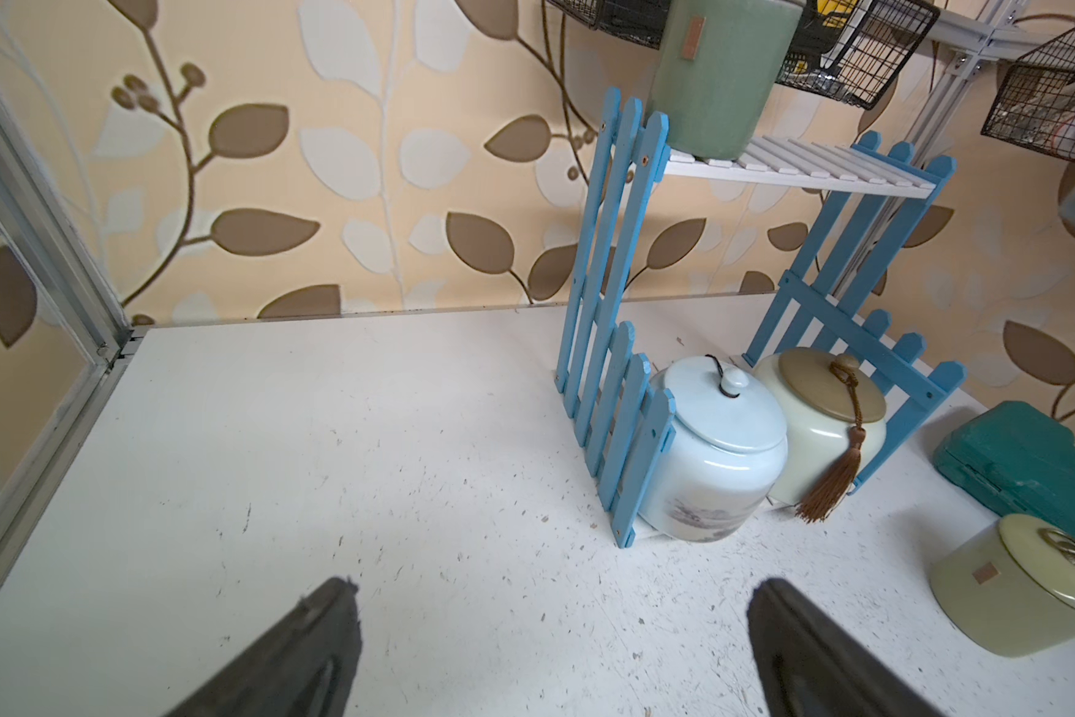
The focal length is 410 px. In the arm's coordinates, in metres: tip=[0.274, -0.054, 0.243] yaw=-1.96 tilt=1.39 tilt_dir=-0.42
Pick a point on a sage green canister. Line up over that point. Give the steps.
Sage green canister: at (724, 41)
Going straight down, the gripper lands: below the image
Error right in the image ≈ 0.083 m
Error up in the image ≈ 0.253 m
Image right, in the arm's axes = (cos(yaw), sin(yaw)) = (cos(-1.96), sin(-1.96)) = (-0.379, -0.925)
Image up, in the arm's axes = (-sin(yaw), cos(yaw)) = (0.925, -0.379)
Move = error right · image right + error up · image up = 0.083 · (-0.379, -0.925) + 0.253 · (0.925, -0.379) = (0.203, -0.173) m
Target = tip + move = (0.274, -0.054) + (0.203, -0.173) = (0.477, -0.227) m
Length of the move = √(0.203² + (-0.173)²) = 0.267 m
Lined up before moving (within 0.02 m)? 0.267 ≥ 0.02, so no
